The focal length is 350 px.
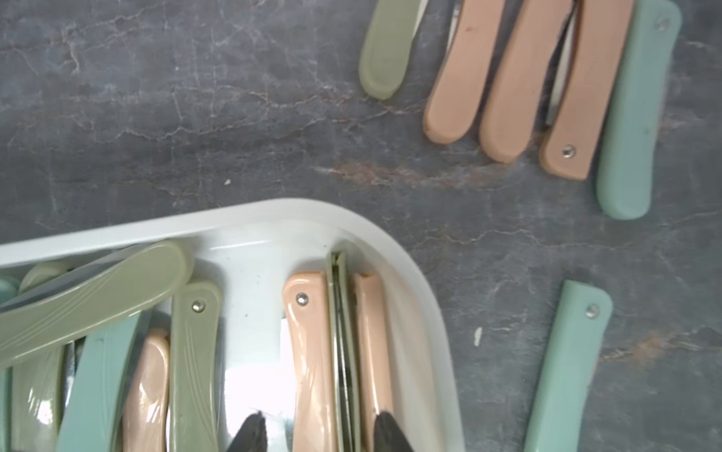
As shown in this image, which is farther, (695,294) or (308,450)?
(695,294)

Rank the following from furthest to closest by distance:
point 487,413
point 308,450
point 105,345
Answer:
point 487,413
point 308,450
point 105,345

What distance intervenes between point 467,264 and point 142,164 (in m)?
0.169

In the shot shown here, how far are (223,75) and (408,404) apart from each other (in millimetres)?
166

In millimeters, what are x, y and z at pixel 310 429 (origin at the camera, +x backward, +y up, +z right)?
(-166, -87, -24)

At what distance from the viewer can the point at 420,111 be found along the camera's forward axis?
0.173 m

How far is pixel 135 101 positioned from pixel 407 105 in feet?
0.447

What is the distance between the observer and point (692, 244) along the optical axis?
0.642 feet

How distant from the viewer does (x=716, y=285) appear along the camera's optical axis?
199 mm

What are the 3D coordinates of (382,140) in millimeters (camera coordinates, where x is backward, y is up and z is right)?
(-172, 40, 10)

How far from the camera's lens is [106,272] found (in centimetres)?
13.6

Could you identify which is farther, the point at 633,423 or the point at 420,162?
the point at 633,423

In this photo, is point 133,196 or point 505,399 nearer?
point 133,196

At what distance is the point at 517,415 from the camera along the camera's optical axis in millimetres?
194

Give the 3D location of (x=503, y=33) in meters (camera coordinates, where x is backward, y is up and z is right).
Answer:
(-0.175, 0.091, 0.070)

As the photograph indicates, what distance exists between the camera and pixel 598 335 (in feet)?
0.606

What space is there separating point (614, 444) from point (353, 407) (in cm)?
14.0

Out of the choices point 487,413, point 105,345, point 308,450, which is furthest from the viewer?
point 487,413

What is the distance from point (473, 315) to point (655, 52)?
14.6cm

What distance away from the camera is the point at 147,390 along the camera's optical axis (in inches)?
6.07

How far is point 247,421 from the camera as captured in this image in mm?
87

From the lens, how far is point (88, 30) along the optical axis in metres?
0.149

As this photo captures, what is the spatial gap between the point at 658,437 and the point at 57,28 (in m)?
0.358
